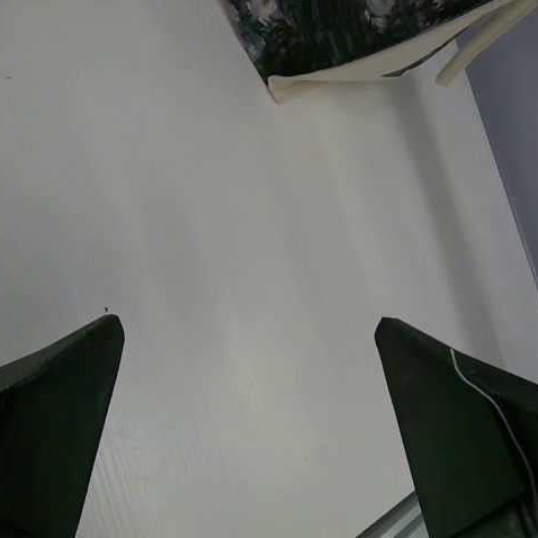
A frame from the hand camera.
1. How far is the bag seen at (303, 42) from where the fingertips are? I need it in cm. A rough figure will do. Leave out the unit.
35
